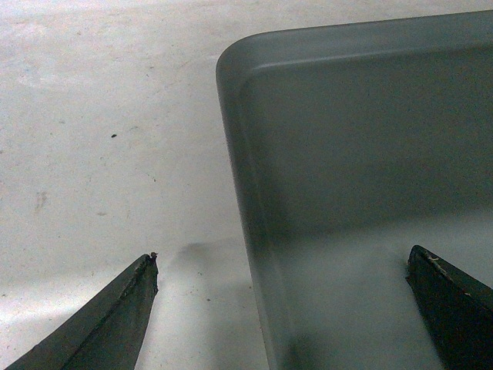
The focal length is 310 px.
The side of the gripper that the tray at (370, 154) is on is the right.
The tray at (370, 154) lies ahead of the gripper tips, along the gripper axis, by 0.050 m.
